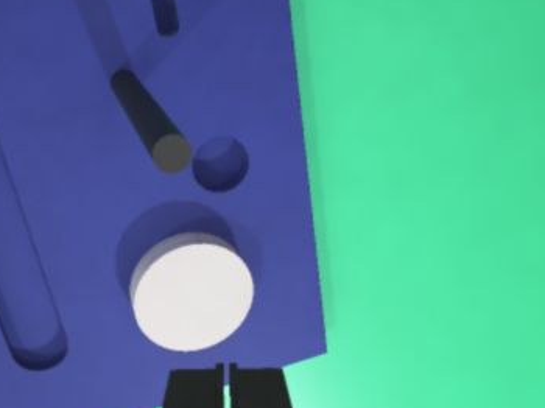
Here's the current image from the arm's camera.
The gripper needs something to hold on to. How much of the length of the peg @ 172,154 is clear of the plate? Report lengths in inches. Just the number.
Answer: 2.3
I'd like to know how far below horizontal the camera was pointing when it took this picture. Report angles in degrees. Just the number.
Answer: 60
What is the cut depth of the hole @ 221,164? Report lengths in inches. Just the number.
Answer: 0.2
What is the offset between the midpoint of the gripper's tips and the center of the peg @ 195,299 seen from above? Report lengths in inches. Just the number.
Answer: 1.2
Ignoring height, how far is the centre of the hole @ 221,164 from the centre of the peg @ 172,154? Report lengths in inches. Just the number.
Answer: 1.3
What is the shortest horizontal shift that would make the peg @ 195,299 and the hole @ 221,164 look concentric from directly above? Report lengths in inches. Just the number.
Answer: 1.5
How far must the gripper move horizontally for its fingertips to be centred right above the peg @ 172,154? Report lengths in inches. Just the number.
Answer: 1.2
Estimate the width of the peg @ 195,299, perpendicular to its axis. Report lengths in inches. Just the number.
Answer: 1.3
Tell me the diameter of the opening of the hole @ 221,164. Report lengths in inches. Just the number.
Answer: 0.6
